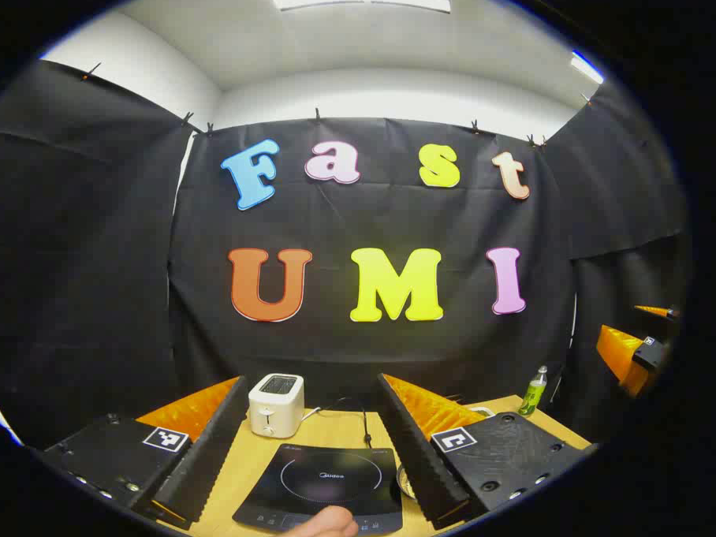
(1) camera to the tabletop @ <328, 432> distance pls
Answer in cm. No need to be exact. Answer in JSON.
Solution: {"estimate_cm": 57}
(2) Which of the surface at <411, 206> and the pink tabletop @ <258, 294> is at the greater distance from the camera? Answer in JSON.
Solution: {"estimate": null}
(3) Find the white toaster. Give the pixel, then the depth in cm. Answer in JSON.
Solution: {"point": [277, 404], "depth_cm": 49}
